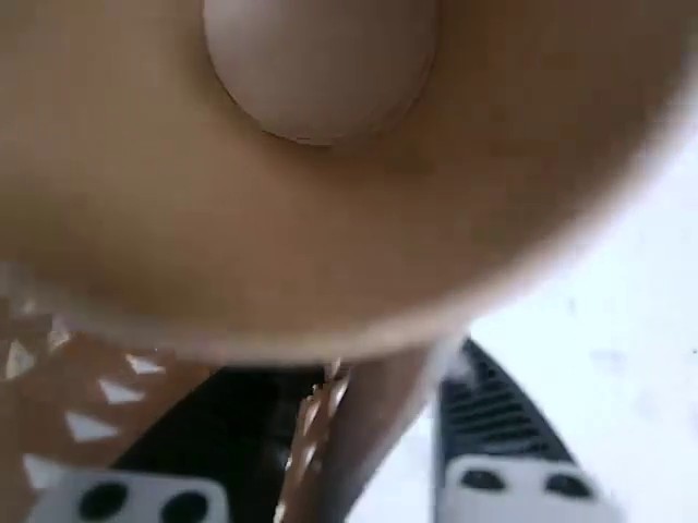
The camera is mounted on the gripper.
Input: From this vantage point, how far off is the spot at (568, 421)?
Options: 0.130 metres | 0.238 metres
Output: 0.238 metres
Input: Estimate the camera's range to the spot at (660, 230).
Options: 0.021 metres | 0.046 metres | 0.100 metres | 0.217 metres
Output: 0.217 metres
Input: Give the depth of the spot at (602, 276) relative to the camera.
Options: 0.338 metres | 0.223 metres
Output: 0.223 metres
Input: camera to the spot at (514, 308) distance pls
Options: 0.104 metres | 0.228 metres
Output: 0.228 metres
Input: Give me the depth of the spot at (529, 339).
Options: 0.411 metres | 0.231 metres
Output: 0.231 metres
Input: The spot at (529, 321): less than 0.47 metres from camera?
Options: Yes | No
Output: Yes
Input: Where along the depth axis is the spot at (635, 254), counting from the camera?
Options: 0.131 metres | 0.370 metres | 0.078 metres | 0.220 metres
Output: 0.220 metres
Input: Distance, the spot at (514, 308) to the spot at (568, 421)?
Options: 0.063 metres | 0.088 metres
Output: 0.063 metres
